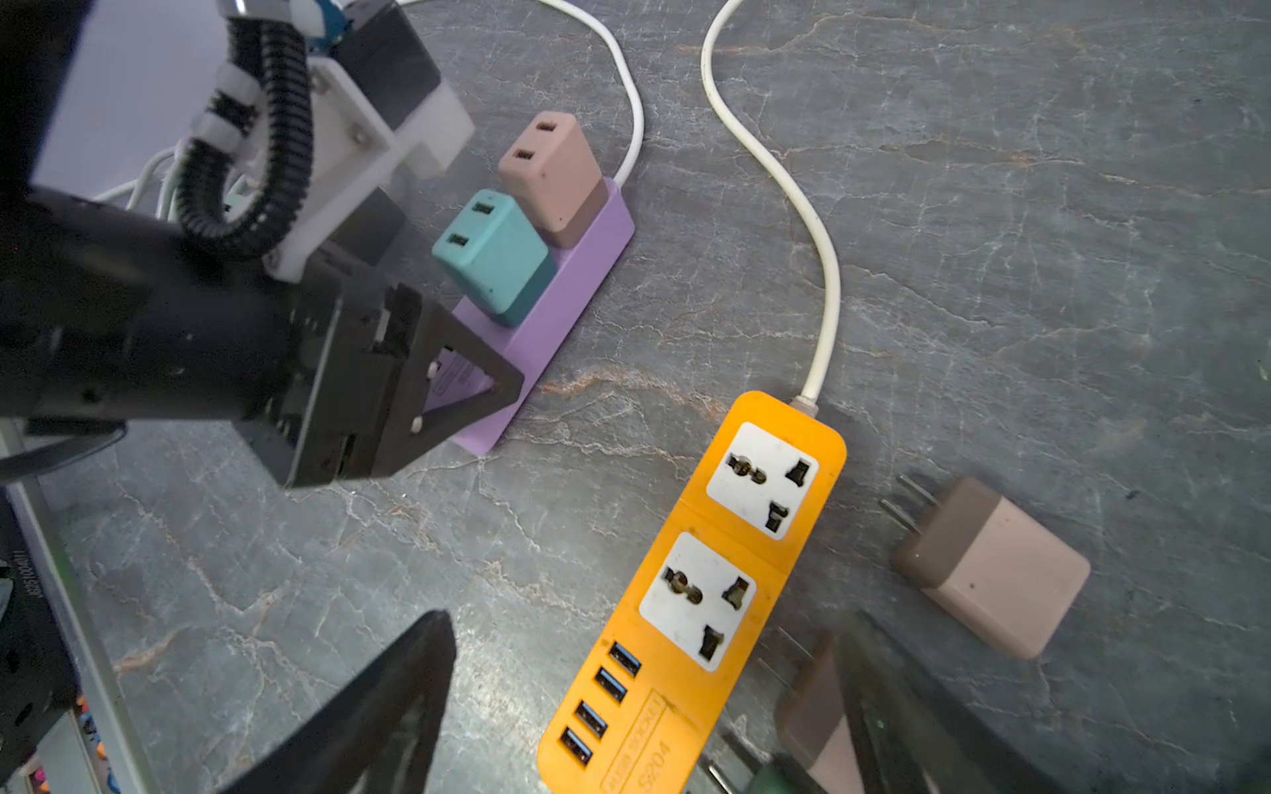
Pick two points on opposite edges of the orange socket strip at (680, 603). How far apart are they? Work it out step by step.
Real span ~ 4.9 cm
Edges: (633, 579), (755, 643)
Span in pixels = sqrt((755 - 633)**2 + (643 - 579)**2) = 138 px
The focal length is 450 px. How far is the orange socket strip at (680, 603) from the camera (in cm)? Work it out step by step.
Depth = focal length * real span / span in pixels = 450 * 4.9 / 138 = 16.0 cm
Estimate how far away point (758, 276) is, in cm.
24.9
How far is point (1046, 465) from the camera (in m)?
0.186
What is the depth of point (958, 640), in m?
0.171
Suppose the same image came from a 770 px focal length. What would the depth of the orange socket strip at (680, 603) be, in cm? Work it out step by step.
Depth = focal length * real span / span in pixels = 770 * 4.9 / 138 = 27.3 cm
